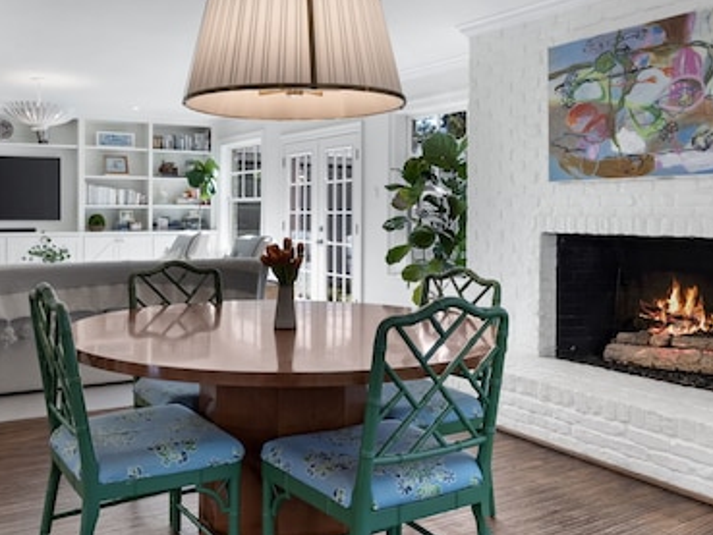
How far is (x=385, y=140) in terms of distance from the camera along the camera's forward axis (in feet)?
21.1

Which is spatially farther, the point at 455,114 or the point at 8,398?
the point at 455,114

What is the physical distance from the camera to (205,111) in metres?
2.59

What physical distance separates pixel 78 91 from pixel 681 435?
6162mm

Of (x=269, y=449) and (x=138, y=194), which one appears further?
(x=138, y=194)

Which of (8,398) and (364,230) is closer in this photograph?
(8,398)

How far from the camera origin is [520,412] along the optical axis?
403cm

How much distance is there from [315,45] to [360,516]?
1.24 metres

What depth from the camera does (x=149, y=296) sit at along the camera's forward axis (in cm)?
470

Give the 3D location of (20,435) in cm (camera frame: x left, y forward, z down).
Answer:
(165, 371, 82)

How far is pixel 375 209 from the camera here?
659 cm

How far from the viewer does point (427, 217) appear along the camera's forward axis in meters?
5.99

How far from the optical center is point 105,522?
2763 millimetres

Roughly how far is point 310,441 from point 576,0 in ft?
9.98

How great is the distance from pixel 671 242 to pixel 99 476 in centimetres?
316

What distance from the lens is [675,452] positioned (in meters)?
3.34

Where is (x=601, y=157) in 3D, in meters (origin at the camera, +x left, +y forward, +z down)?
(-1.27, 4.12, -0.58)

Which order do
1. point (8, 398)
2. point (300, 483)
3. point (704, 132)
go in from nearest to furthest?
point (300, 483), point (704, 132), point (8, 398)

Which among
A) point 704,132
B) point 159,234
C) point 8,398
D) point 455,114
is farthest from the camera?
point 159,234

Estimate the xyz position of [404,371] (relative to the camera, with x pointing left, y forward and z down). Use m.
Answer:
(-0.12, 1.99, 0.26)

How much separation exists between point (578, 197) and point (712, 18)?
43.3 inches

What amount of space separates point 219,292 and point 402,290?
3.28 m

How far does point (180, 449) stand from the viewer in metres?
2.11
